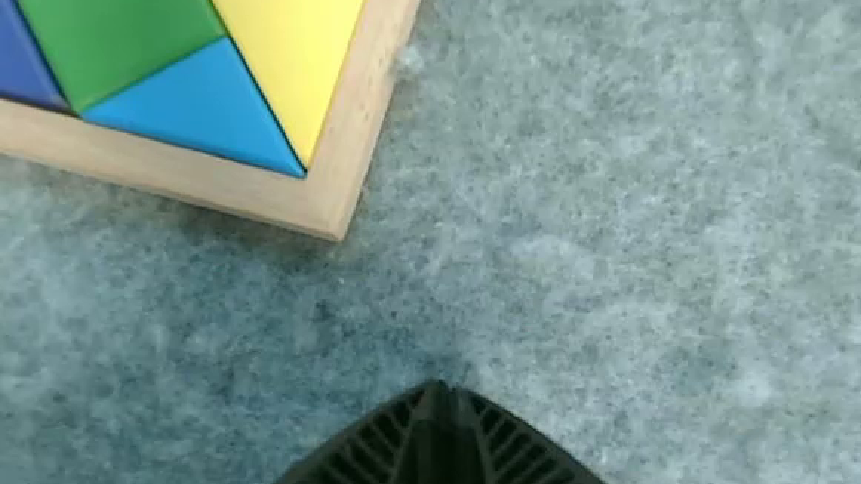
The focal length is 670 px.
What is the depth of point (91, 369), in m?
0.13
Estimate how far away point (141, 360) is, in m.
0.13
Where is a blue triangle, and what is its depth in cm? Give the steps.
Pixel: (202, 104)
Opposite edges: (192, 147), (221, 38)
Apparent span = √((221 - 192)² + (147 - 38)²) = 113 px
Actual span ≈ 2.3 cm
Distance from the camera = focal length × actual span / apparent span = 670 × 2.3 / 113 = 13.6 cm
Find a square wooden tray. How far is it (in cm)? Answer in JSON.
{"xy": [314, 204], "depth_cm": 13.0}
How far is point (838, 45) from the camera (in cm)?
14.6
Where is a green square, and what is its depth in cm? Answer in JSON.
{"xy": [116, 8], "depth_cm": 13.4}
